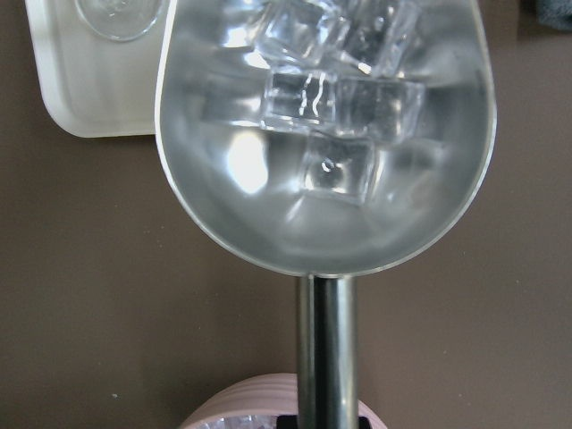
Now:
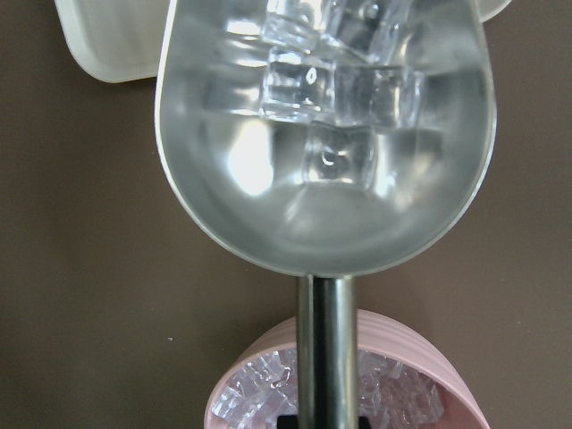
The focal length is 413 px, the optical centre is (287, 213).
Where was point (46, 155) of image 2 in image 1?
[7, 199]
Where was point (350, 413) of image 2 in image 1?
on the gripper
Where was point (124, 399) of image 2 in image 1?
out of view
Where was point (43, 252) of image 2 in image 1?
out of view
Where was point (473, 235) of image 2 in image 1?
[418, 308]
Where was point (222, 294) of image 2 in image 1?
[173, 352]
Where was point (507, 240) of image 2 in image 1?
[449, 315]
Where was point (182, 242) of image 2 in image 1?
[137, 297]
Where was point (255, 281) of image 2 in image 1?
[207, 341]
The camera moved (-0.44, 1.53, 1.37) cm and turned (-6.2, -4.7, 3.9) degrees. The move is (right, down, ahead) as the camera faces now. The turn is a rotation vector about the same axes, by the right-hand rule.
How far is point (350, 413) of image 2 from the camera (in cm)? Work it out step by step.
In image 1: it moves with the camera, so can't triangulate
Depth ≈ 10.5 cm
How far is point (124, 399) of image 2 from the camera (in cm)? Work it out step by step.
In image 1: out of view, so can't triangulate
Depth ≈ 45.1 cm
